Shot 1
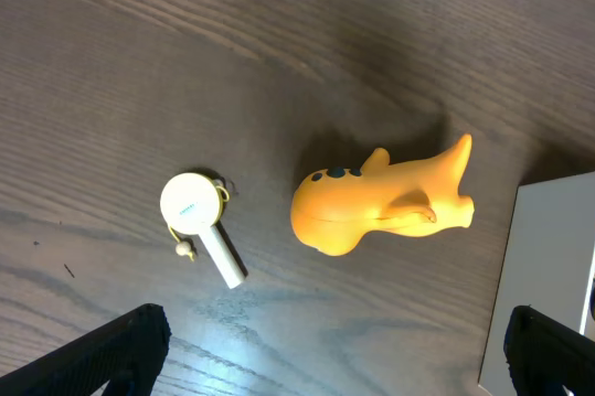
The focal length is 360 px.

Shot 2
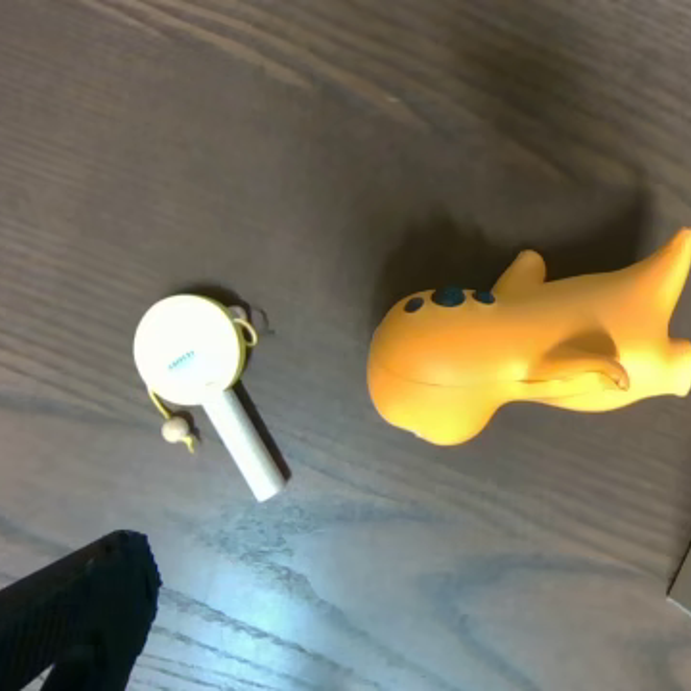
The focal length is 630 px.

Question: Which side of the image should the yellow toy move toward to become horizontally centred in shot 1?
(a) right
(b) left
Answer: b

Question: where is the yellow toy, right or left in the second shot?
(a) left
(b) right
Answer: b

